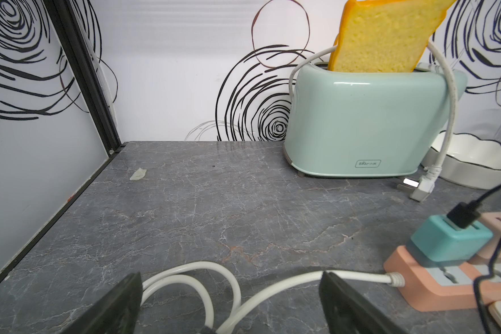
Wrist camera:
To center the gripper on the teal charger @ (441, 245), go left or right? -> right
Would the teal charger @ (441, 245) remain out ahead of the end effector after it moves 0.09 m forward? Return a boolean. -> False
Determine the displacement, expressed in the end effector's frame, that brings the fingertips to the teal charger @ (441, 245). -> Right: 0.190 m / down: 0.043 m / forward: 0.063 m
